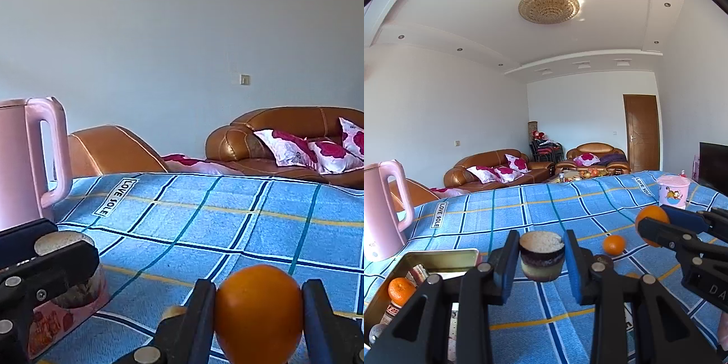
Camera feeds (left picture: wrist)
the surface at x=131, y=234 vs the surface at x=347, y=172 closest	the surface at x=131, y=234
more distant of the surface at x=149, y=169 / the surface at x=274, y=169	the surface at x=274, y=169
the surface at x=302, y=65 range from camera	3.08 m
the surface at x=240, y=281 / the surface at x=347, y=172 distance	2.54 m
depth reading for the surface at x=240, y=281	0.11 m
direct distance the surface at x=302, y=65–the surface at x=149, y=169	2.43 m
